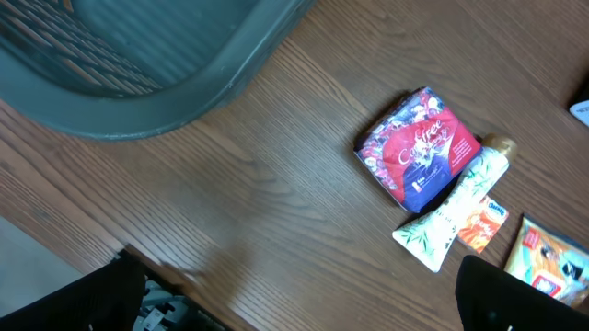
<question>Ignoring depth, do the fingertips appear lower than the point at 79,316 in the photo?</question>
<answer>no</answer>
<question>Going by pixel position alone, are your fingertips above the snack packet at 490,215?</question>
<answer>no</answer>
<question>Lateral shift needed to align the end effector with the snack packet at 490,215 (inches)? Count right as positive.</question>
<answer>11.0</answer>
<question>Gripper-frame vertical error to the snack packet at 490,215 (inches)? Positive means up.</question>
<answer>-7.1</answer>
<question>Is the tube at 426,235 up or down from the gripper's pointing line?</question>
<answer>down</answer>
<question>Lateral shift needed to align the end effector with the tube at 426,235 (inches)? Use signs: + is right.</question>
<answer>7.0</answer>
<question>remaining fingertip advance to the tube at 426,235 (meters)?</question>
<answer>0.251</answer>
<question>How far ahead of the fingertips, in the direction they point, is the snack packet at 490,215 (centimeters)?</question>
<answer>28.2</answer>
